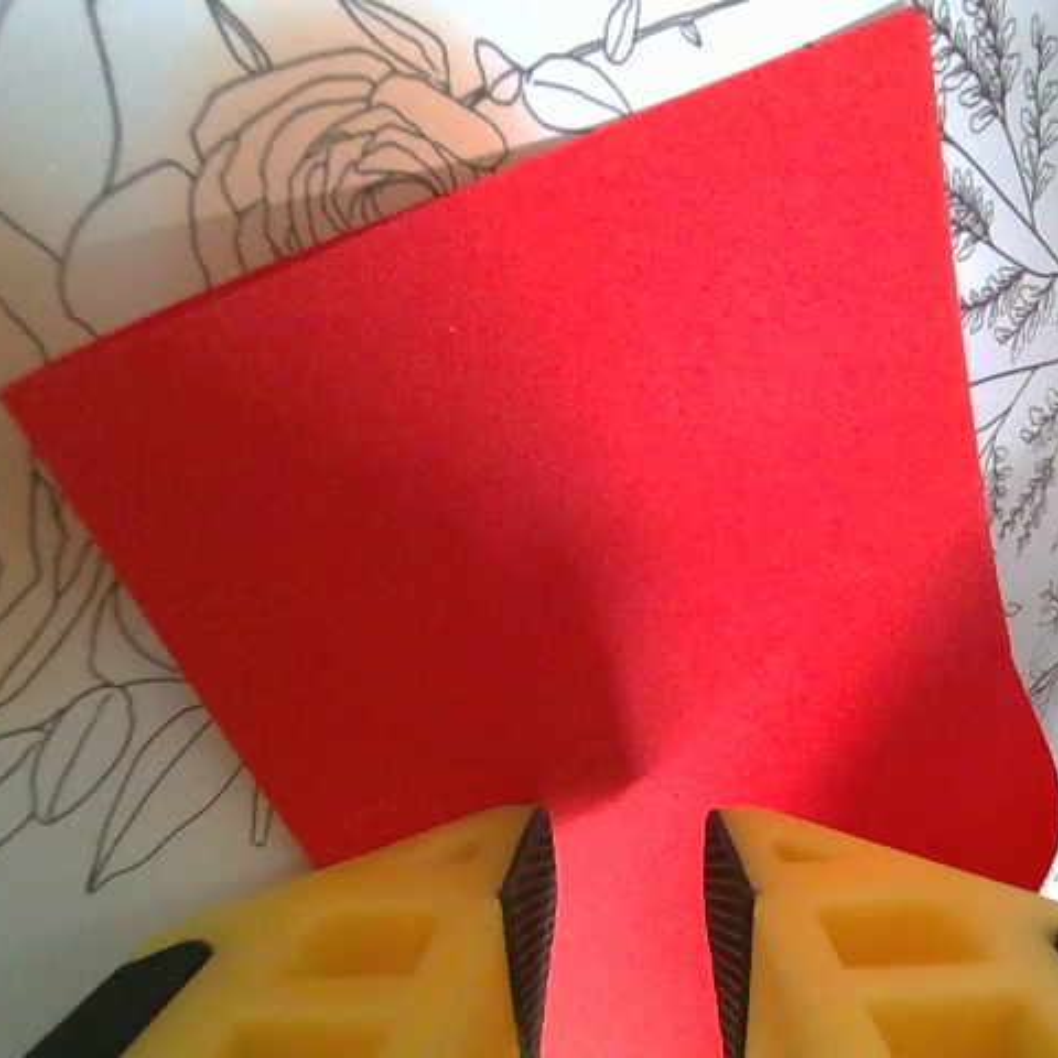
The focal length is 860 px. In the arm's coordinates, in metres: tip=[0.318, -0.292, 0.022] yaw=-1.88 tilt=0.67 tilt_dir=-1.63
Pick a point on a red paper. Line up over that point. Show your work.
Red paper: at (560, 490)
Going straight down, the gripper lands at: (601, 819)
Error right in the image ≈ -0.005 m
Error up in the image ≈ 0.039 m
Image right, in the arm's axes = (cos(yaw), sin(yaw)) = (cos(-1.88), sin(-1.88)) = (-0.304, -0.953)
Image up, in the arm's axes = (-sin(yaw), cos(yaw)) = (0.953, -0.304)
Move = error right · image right + error up · image up = -0.005 · (-0.304, -0.953) + 0.039 · (0.953, -0.304) = (0.039, -0.007) m
New position = tip + move = (0.318, -0.292) + (0.039, -0.007) = (0.357, -0.299) m
Length of the move = √(0.039² + (-0.007)²) = 0.040 m
Lined up before moving (within 0.02 m)? 0.040 ≥ 0.02, so no
